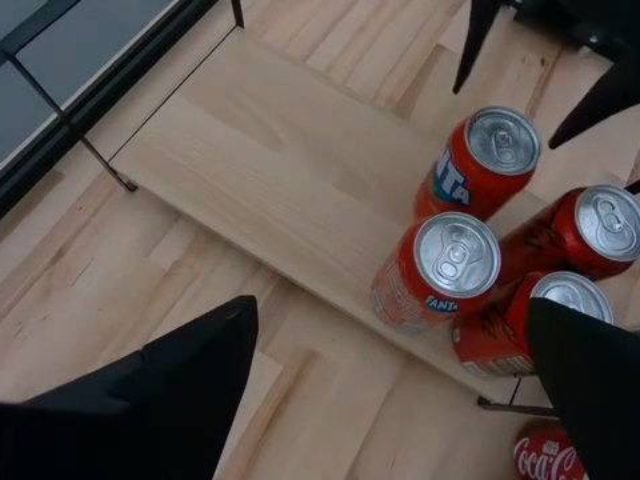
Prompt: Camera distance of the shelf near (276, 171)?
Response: 16 inches

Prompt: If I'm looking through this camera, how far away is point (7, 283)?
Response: 16 inches

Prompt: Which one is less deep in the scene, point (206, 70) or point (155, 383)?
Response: point (155, 383)

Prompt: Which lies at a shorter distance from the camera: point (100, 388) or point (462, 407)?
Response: point (100, 388)

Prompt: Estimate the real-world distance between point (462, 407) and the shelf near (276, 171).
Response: 11 inches

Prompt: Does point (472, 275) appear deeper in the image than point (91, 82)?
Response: no

